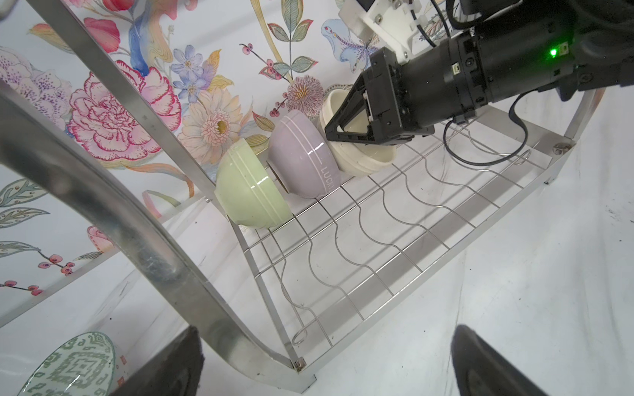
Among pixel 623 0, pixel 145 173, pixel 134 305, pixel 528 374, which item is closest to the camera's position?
pixel 623 0

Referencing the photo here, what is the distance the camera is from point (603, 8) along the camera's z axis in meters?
0.126

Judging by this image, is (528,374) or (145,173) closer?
(528,374)

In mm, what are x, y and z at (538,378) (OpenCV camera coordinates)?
(198, 150, 221)

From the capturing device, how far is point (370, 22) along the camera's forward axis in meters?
0.227

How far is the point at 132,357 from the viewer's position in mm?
340

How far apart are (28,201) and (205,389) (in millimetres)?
386

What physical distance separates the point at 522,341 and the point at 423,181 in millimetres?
208

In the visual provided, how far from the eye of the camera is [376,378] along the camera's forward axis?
254mm

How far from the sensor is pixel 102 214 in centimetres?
12.2

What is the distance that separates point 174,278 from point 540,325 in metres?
0.321

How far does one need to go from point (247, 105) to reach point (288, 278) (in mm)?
323

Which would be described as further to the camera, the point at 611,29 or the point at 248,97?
the point at 248,97

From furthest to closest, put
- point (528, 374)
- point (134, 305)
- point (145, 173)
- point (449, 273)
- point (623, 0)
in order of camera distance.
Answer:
point (145, 173), point (134, 305), point (449, 273), point (528, 374), point (623, 0)

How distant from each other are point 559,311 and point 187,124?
0.565 meters

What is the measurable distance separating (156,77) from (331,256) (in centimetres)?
37.2

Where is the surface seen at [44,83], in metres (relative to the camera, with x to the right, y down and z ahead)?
(-0.358, -0.141, 0.350)

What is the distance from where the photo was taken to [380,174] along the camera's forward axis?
403mm

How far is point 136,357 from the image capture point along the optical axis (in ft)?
1.112

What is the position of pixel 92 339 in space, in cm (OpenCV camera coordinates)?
(-26.3, 15.5, 31.3)

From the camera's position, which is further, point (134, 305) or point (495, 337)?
point (134, 305)

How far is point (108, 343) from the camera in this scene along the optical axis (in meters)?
0.303

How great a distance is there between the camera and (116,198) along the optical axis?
122mm
